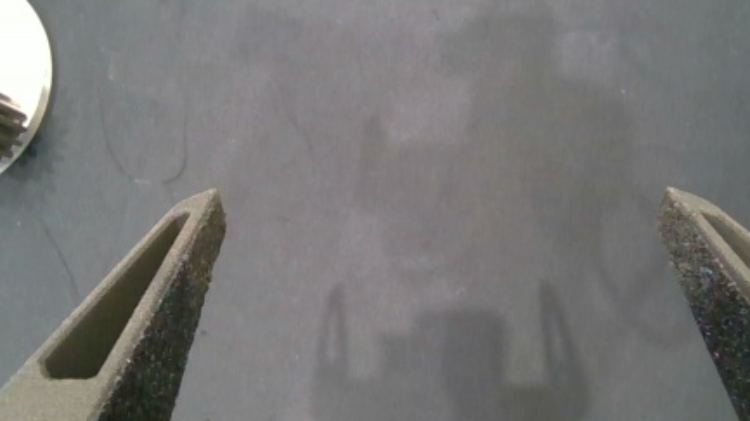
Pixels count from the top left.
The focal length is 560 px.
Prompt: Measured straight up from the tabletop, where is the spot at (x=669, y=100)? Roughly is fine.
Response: 0 in

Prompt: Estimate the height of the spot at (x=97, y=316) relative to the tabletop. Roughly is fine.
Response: 8 in

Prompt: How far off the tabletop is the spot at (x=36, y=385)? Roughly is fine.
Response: 8 in

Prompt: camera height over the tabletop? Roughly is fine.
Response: 11 in

